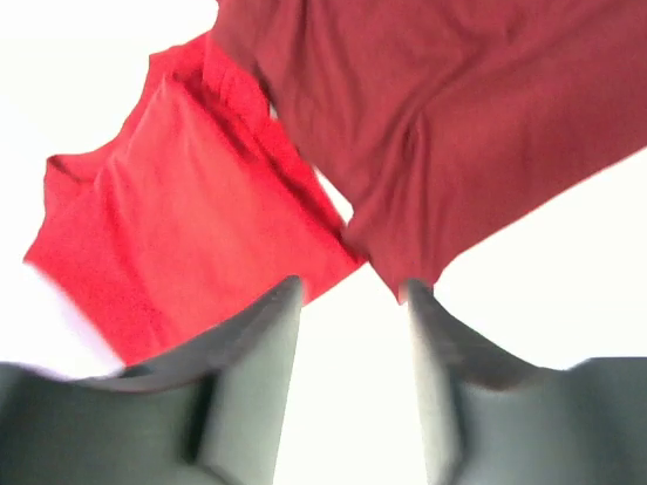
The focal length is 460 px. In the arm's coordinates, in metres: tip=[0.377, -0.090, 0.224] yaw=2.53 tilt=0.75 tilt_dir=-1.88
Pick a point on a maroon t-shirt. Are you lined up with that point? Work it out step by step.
Maroon t-shirt: pixel (457, 82)
Where the gripper would land if lowered vertically: (438, 208)
Gap right in the picture ~ 0.012 m
Gap up in the picture ~ 0.090 m
Picture right, in the arm's axes = (cos(yaw), sin(yaw)) = (cos(2.53), sin(2.53)) = (-0.819, 0.574)
Picture up, in the arm's axes = (-sin(yaw), cos(yaw)) = (-0.574, -0.819)
Move = gap right * picture right + gap up * picture up = 0.012 * (-0.819, 0.574) + 0.090 * (-0.574, -0.819) = (-0.061, -0.067) m
New position = tip + move = (0.377, -0.090) + (-0.061, -0.067) = (0.316, -0.157) m
Distance to move = sqrt((-0.061)**2 + (-0.067)**2) = 0.091 m
Lined up (within 0.02 m)? 0.091 >= 0.02, so no
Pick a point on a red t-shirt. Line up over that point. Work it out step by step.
Red t-shirt: pixel (176, 223)
Where the gripper would land if lowered vertically: (438, 208)
Gap right in the picture ~ -0.214 m
Gap up in the picture ~ -0.016 m
Picture right, in the arm's axes = (cos(yaw), sin(yaw)) = (cos(2.53), sin(2.53)) = (-0.819, 0.574)
Picture up, in the arm's axes = (-sin(yaw), cos(yaw)) = (-0.574, -0.819)
Move = gap right * picture right + gap up * picture up = -0.214 * (-0.819, 0.574) + (-0.016) * (-0.574, -0.819) = (0.184, -0.110) m
New position = tip + move = (0.377, -0.090) + (0.184, -0.110) = (0.561, -0.200) m
Distance to move = sqrt(0.184**2 + (-0.110)**2) = 0.214 m
Lined up before moving (within 0.02 m)? 0.214 >= 0.02, so no
